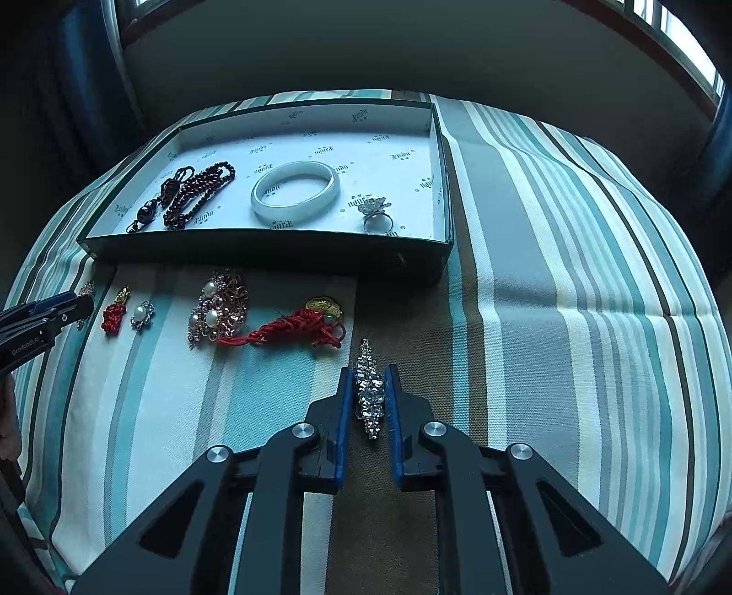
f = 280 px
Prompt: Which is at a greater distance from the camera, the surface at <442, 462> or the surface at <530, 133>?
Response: surface at <530, 133>

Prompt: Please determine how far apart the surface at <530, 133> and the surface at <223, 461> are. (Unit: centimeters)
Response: 50.0

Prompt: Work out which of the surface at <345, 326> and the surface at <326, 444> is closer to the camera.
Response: surface at <326, 444>

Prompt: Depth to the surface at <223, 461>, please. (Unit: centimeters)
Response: 6.0

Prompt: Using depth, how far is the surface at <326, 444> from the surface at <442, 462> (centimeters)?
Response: 3.4

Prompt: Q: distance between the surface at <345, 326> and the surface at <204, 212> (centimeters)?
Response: 16.4

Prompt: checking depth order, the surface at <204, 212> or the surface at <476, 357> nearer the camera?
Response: surface at <476, 357>

